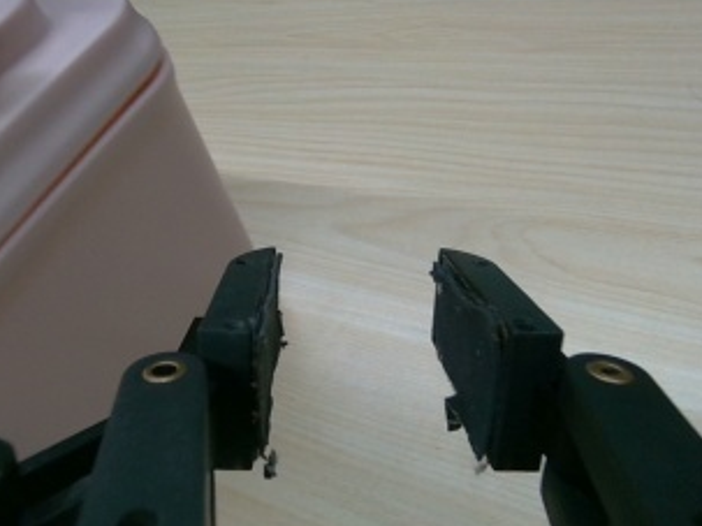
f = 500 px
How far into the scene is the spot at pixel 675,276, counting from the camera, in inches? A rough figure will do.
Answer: 9 in
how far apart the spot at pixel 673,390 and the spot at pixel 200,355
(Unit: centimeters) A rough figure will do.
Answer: 19 cm
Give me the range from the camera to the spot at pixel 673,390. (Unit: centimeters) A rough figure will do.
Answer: 19 cm
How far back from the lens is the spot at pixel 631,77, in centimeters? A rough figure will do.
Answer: 30 cm
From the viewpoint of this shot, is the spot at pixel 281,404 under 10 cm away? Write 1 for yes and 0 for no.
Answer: 0
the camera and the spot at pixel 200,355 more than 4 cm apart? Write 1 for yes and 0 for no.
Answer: 1
